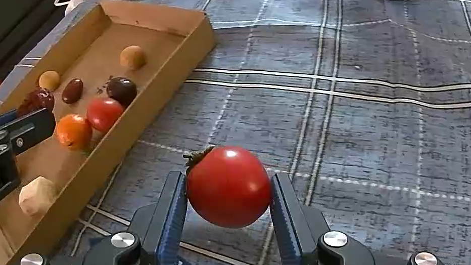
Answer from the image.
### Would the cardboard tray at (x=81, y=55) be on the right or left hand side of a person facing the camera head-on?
right

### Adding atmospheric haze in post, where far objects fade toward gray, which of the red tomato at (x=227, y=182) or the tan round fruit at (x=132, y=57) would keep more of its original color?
the red tomato

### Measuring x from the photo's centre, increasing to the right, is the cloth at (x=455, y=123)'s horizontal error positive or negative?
positive

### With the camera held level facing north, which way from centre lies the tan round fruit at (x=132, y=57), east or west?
west

